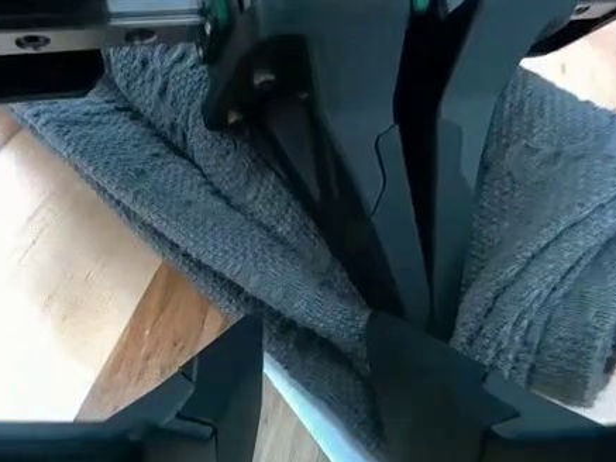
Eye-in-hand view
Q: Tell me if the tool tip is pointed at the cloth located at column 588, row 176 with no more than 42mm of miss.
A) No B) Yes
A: A)
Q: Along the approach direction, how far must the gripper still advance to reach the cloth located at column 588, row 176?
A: 0.008m.
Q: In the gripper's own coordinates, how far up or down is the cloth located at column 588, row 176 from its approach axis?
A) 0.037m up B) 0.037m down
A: A)
